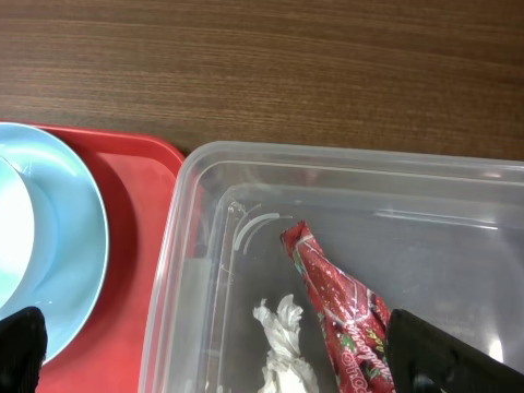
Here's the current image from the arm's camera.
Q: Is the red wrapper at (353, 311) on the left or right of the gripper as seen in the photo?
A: Right.
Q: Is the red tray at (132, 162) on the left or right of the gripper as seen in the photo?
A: Left.
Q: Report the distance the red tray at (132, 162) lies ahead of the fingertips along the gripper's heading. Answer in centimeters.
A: About 18.0 centimeters.
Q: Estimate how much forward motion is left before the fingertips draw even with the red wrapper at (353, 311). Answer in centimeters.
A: About 9.3 centimeters.
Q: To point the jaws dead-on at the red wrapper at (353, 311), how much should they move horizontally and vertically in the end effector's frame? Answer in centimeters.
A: 8.3 centimeters to the right; 8.1 centimeters down.
